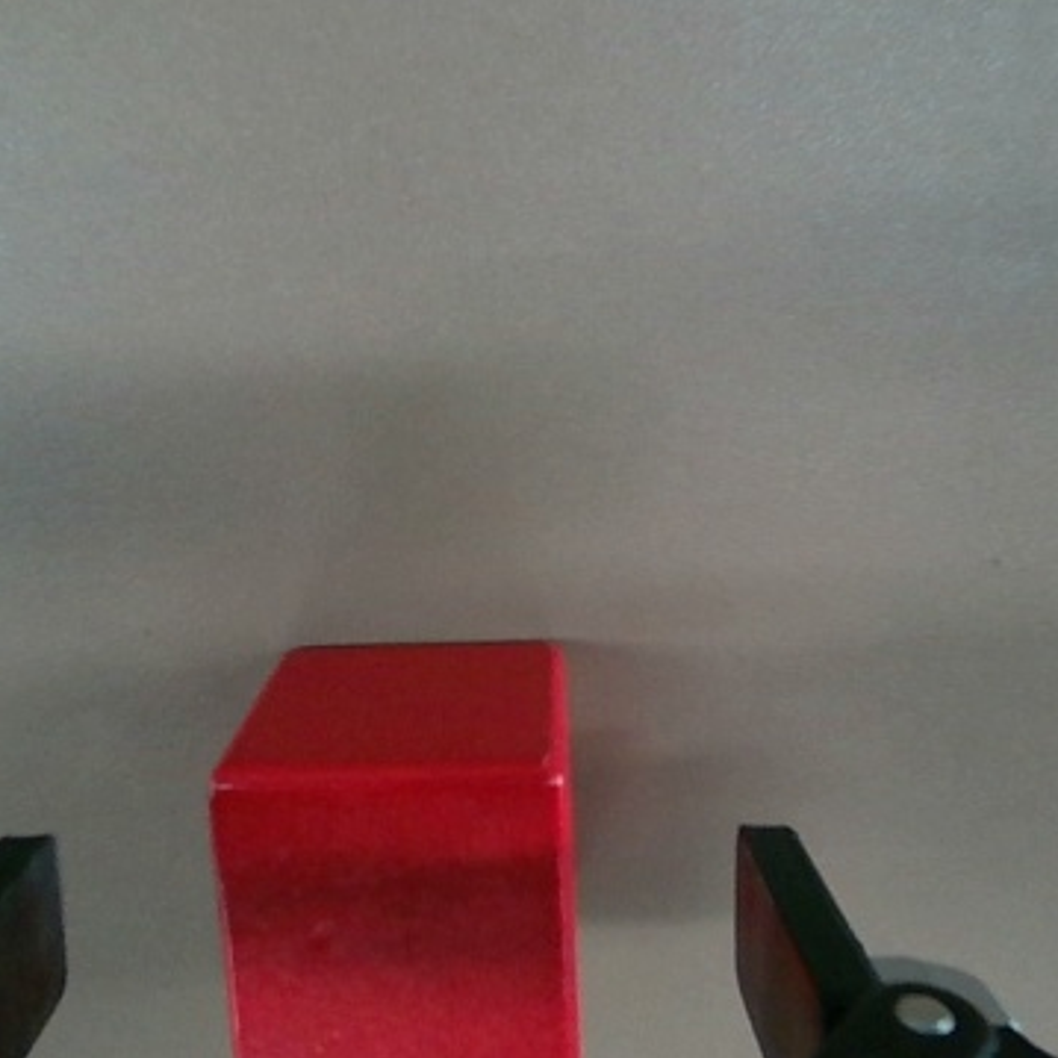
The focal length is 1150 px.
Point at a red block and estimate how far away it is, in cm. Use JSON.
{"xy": [393, 794], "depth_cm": 15.4}
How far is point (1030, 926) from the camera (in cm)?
20.1
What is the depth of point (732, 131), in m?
0.180
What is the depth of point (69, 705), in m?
0.201
